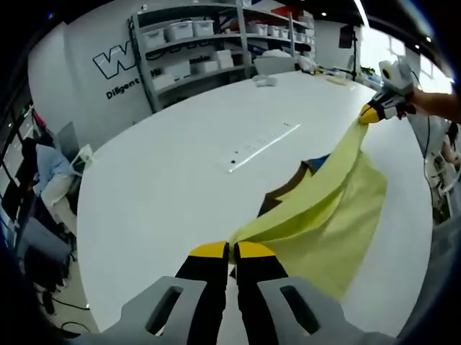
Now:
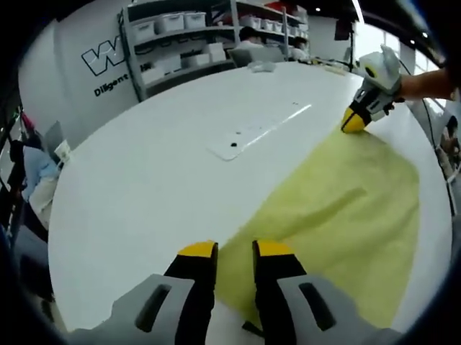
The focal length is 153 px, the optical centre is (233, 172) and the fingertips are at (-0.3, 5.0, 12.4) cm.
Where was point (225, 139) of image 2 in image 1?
[227, 157]
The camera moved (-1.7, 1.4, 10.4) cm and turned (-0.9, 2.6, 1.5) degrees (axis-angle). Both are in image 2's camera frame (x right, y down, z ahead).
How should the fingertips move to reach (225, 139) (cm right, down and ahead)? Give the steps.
Match in image 1: (227, 157)
Lens distortion: small
With the camera's turn undone = (227, 157) rotated by (0.9, -2.6, -1.5) degrees = (220, 155)
Parallax in y = 155 - 139 = 16 px
Pixels from centre = 155 - 172 = -17 px
Depth = (focal length · move down - pixels from centre · move ahead) / parallax = (153 · 1.4 - (-17) · 10.4) / 16 = (214.2 - (-176.8)) / 16 = 391 / 16 = 24.4 cm
Right of the camera = (x - centre x) · depth / focal length = (225 - 233) · 24.4 / 153 = -1.3 cm
Down from the camera = (y - centre y) · depth / focal length = (139 - 172) · 24.4 / 153 = -5.3 cm
Offset = (right, down, depth) - fingertips = (-1.3, -5.3, 24.4) - (-0.3, 5.0, 12.4) = (-1.0, -10.3, 12.0) cm
Between the fingers? no
